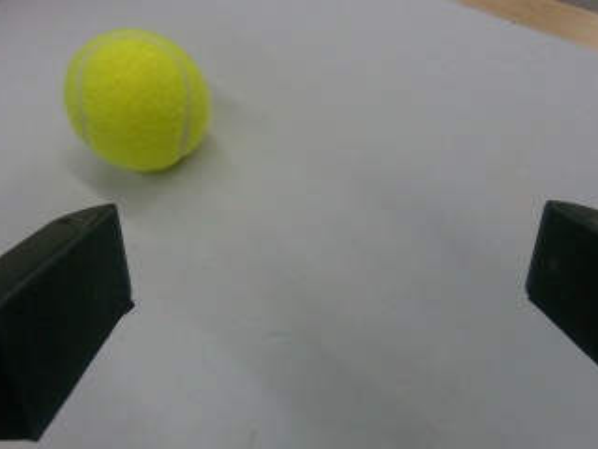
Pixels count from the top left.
the ball at (137, 100) depth (inches): 6.8
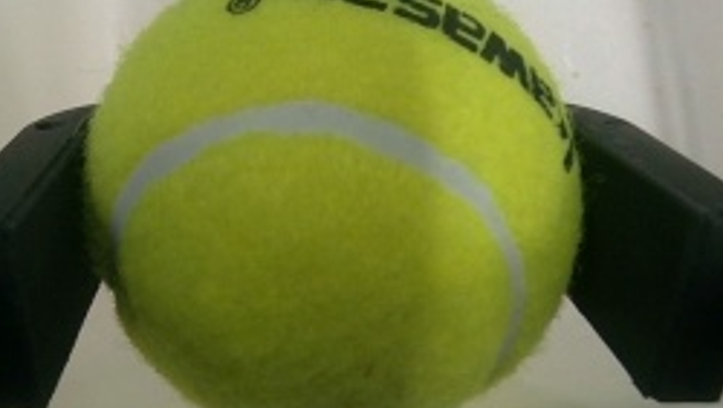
the yellow-green tennis ball at (331, 192) depth (inches): 2.7
